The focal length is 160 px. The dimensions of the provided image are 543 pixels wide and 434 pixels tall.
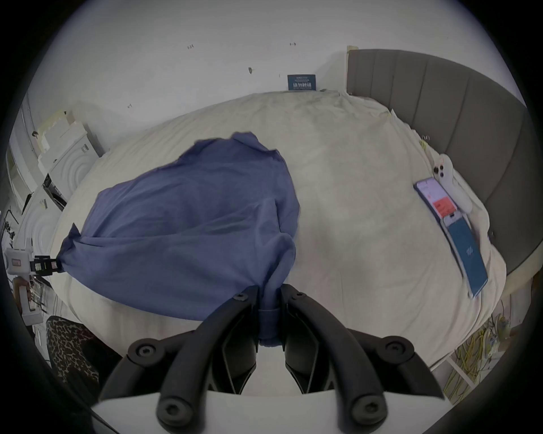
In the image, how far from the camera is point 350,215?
21.1 cm

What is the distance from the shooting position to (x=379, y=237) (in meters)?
0.19

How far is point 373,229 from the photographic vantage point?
0.19 meters

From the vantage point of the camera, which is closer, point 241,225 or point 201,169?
point 241,225

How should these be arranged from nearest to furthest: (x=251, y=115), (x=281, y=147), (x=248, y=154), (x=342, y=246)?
(x=342, y=246), (x=248, y=154), (x=281, y=147), (x=251, y=115)

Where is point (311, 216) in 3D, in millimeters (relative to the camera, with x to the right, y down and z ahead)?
(55, -1, 219)

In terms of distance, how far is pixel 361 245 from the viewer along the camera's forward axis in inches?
7.27

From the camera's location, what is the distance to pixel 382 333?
0.12 metres

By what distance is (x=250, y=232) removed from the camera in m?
0.20

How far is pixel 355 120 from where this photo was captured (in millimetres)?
380

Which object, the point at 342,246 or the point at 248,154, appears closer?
the point at 342,246

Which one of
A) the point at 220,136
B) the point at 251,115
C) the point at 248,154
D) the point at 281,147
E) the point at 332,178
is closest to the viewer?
the point at 332,178

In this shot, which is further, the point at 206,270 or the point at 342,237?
the point at 342,237

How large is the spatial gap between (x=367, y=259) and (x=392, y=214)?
9.2 centimetres

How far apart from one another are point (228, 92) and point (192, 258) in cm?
107.8

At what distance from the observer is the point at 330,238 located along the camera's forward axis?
0.20 metres

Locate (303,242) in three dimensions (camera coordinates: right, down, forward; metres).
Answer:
(0.040, 0.032, 0.200)

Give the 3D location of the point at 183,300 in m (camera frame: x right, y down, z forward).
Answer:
(-0.108, 0.101, 0.159)

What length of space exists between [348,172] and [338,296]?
0.21 m

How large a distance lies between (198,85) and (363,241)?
3.952ft

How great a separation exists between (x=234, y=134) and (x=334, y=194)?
9.63 inches

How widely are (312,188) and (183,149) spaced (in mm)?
388

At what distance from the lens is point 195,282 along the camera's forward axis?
169 millimetres
